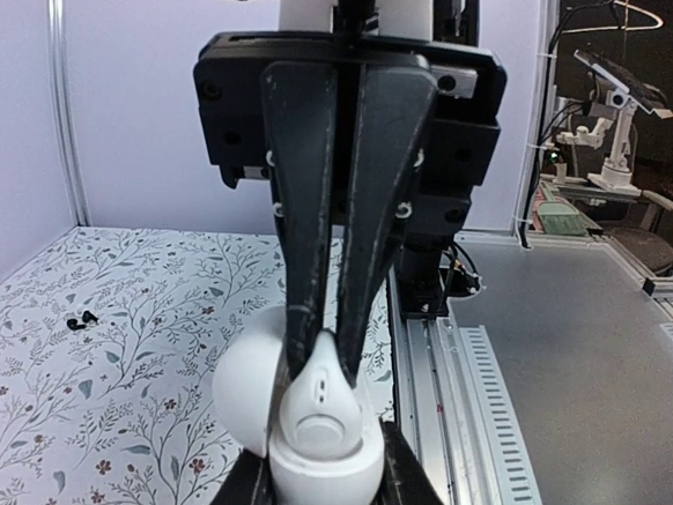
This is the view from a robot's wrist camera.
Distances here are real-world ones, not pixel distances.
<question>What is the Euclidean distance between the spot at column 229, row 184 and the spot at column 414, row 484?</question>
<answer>The real-world distance between the spot at column 229, row 184 and the spot at column 414, row 484 is approximately 12.7cm.</answer>
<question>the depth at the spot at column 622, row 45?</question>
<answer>The estimated depth of the spot at column 622, row 45 from the camera is 289.2cm.</answer>
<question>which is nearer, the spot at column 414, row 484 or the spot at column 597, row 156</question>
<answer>Of the spot at column 597, row 156 and the spot at column 414, row 484, the one nearer the lens is the spot at column 414, row 484.</answer>
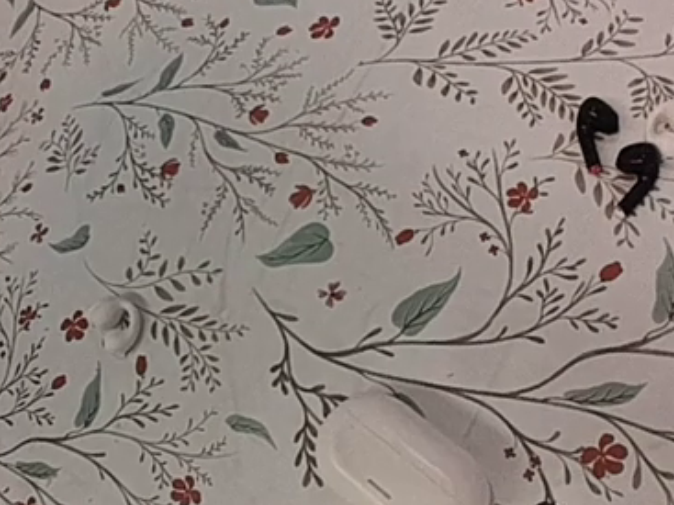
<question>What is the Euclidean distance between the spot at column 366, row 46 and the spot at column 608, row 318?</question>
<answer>The real-world distance between the spot at column 366, row 46 and the spot at column 608, row 318 is approximately 17.3cm.</answer>
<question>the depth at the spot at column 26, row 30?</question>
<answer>The estimated depth of the spot at column 26, row 30 from the camera is 41.2cm.</answer>
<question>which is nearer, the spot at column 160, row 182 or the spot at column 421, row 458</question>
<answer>Of the spot at column 421, row 458 and the spot at column 160, row 182, the one nearer the lens is the spot at column 421, row 458.</answer>
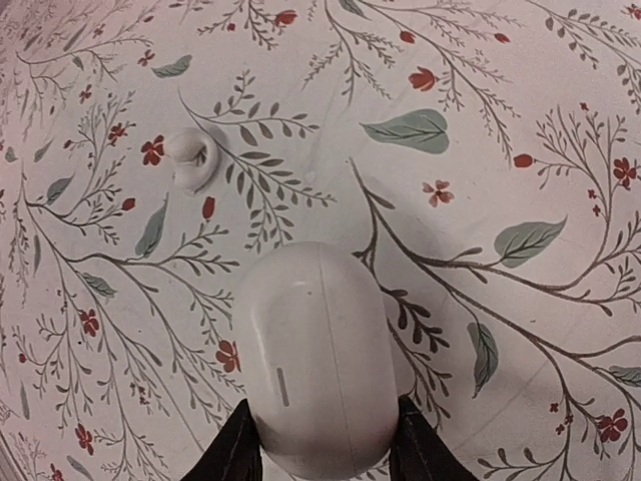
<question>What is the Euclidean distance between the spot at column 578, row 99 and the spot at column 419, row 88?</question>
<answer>The real-world distance between the spot at column 578, row 99 and the spot at column 419, row 88 is approximately 7.3cm.</answer>
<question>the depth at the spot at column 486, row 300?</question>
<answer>The estimated depth of the spot at column 486, row 300 from the camera is 11.1cm.</answer>
